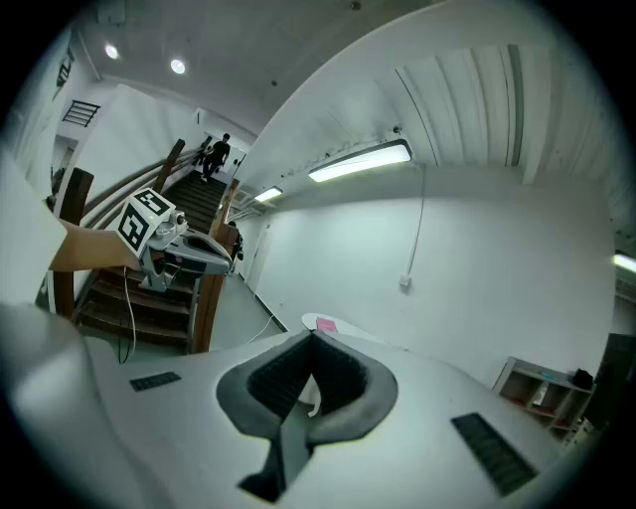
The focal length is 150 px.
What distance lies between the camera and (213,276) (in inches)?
40.08

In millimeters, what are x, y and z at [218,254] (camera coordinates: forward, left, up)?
(247, 184, -1)

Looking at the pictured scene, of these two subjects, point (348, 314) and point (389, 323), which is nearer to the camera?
point (389, 323)

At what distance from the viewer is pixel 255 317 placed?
7.677 feet

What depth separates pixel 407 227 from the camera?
1.300 meters

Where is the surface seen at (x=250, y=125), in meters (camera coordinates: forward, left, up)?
(3.800, 2.209, 4.252)

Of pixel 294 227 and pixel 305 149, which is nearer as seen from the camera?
pixel 305 149

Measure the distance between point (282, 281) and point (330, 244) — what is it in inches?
45.54

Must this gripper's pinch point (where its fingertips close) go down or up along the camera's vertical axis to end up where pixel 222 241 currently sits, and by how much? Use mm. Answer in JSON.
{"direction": "up", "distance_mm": 154}

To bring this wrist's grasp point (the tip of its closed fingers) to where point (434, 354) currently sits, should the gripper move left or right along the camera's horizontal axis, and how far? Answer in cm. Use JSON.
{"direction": "right", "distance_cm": 89.6}

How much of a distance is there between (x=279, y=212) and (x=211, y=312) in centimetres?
293.6

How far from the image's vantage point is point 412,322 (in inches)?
41.13

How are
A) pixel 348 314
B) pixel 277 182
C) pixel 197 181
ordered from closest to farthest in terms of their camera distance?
pixel 348 314 → pixel 277 182 → pixel 197 181

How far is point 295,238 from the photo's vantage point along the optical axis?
2671mm

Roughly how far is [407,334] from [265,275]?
2807 millimetres

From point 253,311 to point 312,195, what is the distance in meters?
2.424

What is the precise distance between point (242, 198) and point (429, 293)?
464.2 cm

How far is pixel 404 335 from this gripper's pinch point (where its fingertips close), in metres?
1.352

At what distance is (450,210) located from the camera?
40.51 inches

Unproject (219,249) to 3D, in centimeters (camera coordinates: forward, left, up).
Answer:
(25.7, 18.9, 1.0)

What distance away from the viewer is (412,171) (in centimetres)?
138.0

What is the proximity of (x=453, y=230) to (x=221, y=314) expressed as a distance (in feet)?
9.901

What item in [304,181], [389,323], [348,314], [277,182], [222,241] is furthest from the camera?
[277,182]

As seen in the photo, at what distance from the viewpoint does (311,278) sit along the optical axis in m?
2.060

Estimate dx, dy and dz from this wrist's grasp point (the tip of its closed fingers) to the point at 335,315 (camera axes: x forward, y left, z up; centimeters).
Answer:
(151.3, -20.6, -64.3)

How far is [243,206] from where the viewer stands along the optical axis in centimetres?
433.4

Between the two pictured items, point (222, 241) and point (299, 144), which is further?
point (299, 144)
